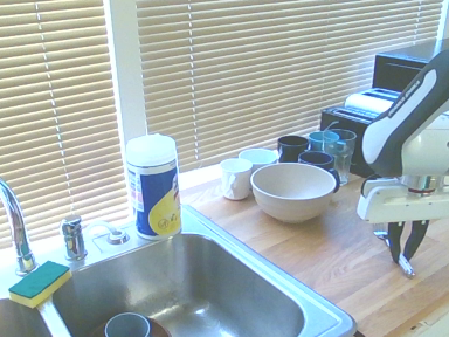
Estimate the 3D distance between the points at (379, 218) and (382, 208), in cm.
1.9
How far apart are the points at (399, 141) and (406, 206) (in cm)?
23.3
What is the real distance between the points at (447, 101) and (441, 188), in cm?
31.3
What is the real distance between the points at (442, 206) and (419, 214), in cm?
4.4
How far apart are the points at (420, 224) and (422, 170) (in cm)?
21.5
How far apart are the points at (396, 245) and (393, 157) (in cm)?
27.4
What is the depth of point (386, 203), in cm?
82.8
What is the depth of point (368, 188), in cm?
82.5
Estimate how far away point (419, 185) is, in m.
0.79
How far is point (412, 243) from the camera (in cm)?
88.4
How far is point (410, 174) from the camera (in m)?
0.70
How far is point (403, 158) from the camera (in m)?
0.68
